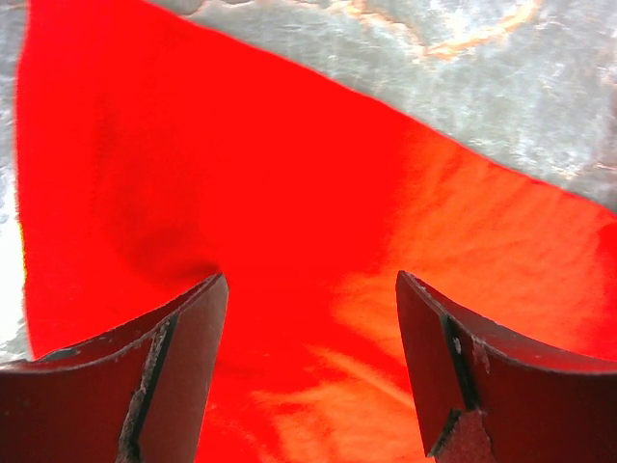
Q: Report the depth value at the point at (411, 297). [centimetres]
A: 12.5 cm
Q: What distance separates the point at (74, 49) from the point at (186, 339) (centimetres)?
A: 9.1 cm
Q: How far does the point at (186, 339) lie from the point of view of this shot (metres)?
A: 0.102 m
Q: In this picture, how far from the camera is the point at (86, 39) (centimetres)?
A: 11.1 cm
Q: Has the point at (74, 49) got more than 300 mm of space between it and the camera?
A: no
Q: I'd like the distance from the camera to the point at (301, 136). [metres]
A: 0.149 m
